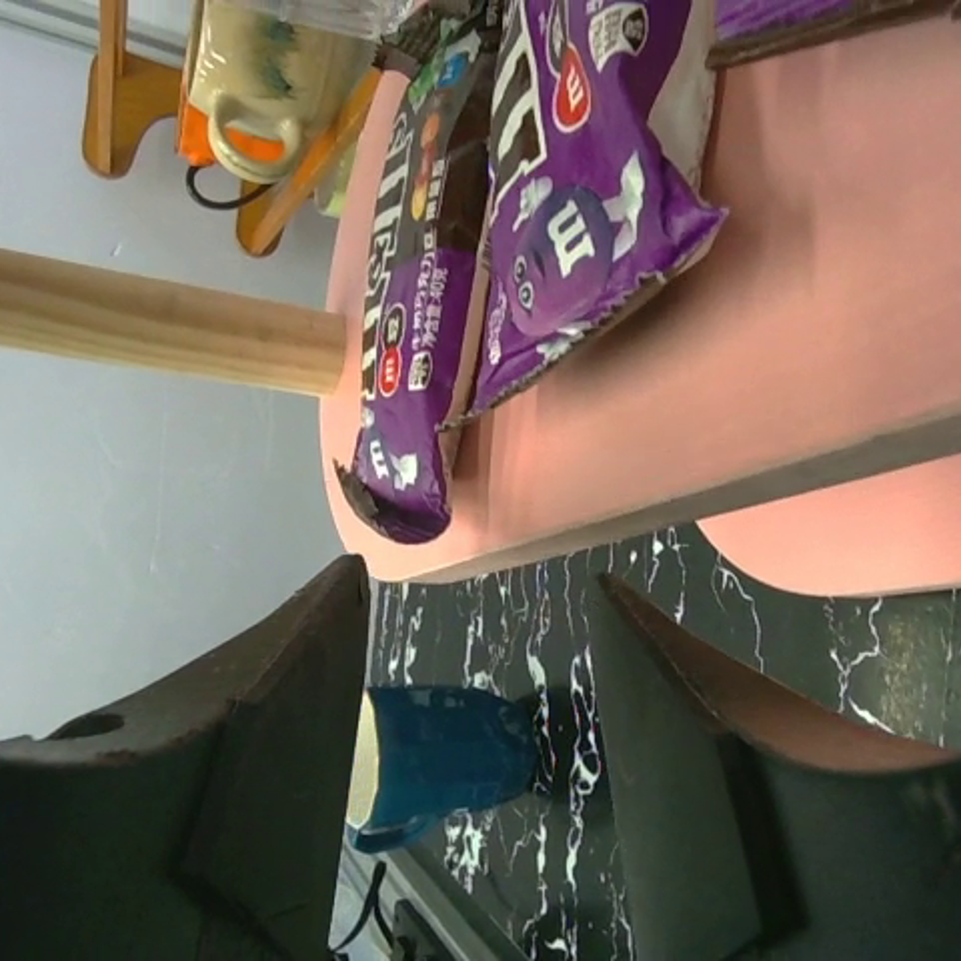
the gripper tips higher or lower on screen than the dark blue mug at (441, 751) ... higher
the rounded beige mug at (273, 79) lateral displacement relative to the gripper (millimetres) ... left 111
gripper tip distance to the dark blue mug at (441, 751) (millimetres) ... 332
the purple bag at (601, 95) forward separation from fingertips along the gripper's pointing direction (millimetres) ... 23
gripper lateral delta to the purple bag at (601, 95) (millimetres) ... right 18
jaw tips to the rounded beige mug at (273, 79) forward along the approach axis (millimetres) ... 372
